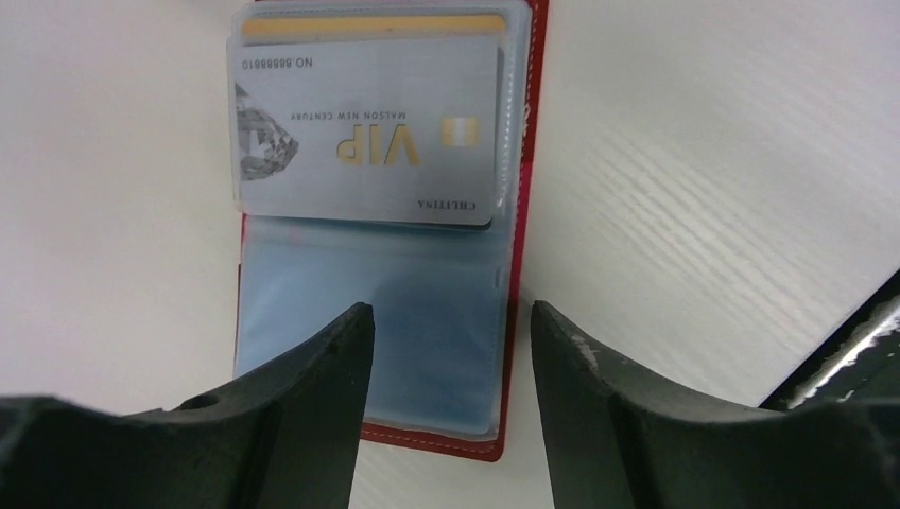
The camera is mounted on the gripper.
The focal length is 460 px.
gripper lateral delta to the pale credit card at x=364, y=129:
2.6 centimeters left
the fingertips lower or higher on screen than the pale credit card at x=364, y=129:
lower
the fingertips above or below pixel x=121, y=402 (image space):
above
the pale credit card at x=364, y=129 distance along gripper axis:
3.9 centimeters
